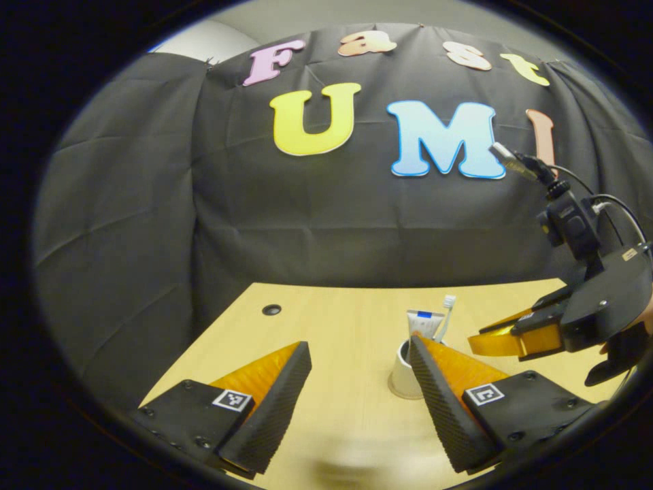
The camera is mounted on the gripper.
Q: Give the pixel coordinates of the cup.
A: (401, 373)
